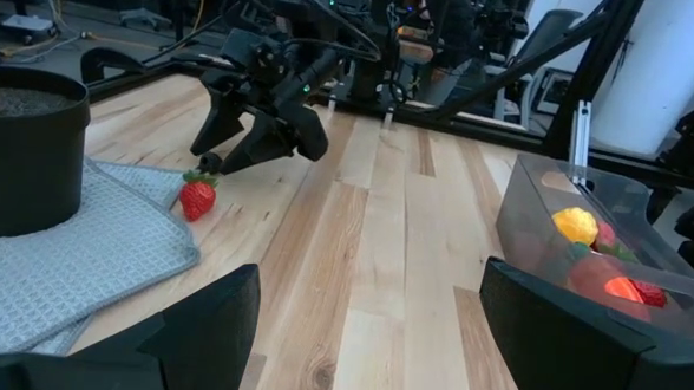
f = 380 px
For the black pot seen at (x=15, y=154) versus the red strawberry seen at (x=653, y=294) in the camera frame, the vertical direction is up.
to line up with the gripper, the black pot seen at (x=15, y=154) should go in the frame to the right.
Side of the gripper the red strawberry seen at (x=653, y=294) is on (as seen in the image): right
